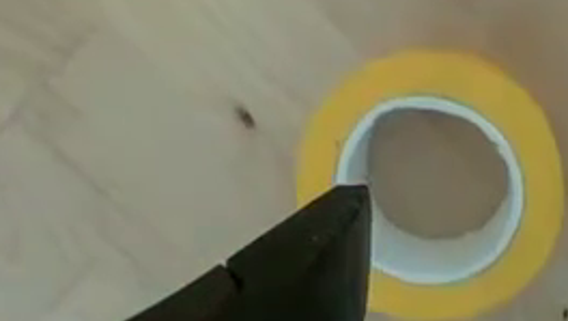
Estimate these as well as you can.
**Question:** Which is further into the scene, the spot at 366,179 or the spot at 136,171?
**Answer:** spot at 136,171

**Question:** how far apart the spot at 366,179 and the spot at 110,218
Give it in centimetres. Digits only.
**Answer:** 7.6

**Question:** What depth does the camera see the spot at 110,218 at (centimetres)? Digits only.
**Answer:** 21.1

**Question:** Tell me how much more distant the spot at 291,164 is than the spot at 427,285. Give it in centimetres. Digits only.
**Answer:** 3.2

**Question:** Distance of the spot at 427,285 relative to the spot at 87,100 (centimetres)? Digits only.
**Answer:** 10.7

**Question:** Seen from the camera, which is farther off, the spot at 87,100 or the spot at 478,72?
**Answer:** spot at 87,100

